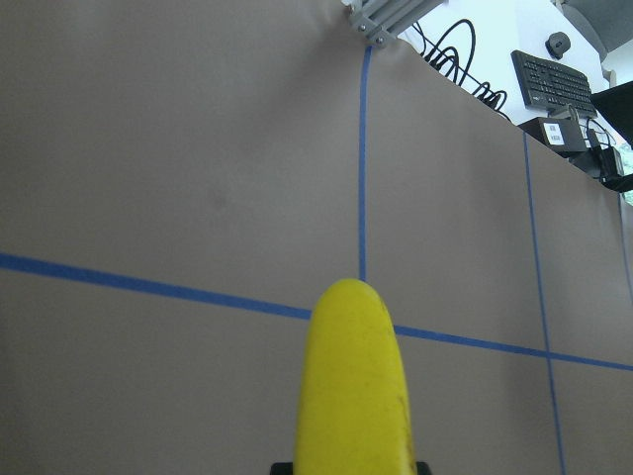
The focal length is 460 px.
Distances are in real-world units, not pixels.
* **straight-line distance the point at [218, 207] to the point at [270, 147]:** 9 cm
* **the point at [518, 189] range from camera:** 76 cm
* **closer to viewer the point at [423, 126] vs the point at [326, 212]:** the point at [326, 212]
